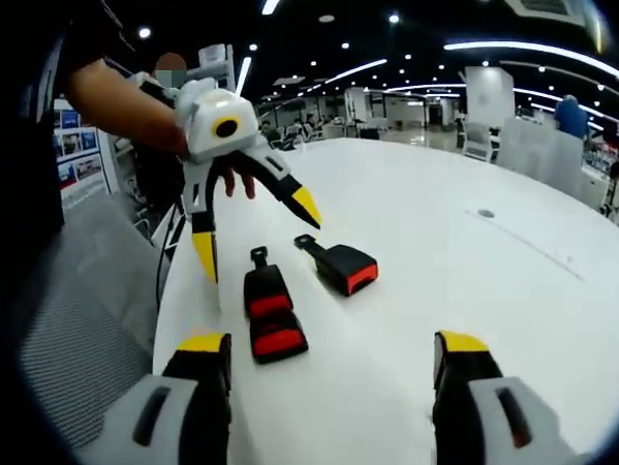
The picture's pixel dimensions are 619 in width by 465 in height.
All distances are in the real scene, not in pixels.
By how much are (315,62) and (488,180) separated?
541.9 cm

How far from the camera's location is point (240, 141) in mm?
204

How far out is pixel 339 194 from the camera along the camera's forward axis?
531 mm

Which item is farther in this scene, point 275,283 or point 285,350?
point 275,283

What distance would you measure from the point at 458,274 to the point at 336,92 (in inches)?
261.91

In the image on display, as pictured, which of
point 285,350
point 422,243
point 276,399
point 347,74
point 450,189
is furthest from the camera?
point 347,74

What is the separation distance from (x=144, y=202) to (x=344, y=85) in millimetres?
6222

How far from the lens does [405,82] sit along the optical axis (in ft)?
15.29

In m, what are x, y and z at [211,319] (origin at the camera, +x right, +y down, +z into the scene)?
(-0.121, 0.105, 0.231)

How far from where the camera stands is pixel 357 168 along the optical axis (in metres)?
0.73

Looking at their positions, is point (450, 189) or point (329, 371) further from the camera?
point (450, 189)

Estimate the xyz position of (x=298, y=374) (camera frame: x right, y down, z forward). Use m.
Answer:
(-0.012, 0.124, 0.162)

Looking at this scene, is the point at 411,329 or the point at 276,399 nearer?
the point at 276,399

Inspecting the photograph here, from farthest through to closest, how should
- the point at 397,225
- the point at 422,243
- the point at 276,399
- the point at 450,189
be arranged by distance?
the point at 450,189 → the point at 397,225 → the point at 422,243 → the point at 276,399

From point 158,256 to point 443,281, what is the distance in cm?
46.7

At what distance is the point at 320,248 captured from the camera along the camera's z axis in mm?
321

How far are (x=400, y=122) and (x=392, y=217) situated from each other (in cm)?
604.9

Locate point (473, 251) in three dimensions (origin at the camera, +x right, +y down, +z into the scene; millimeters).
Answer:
(246, 27, 259)

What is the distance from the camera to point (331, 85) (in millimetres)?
5258

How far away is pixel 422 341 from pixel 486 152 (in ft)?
8.90

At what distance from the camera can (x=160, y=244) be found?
586mm

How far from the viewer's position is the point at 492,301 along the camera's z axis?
0.580 ft

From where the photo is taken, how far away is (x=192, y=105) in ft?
0.53
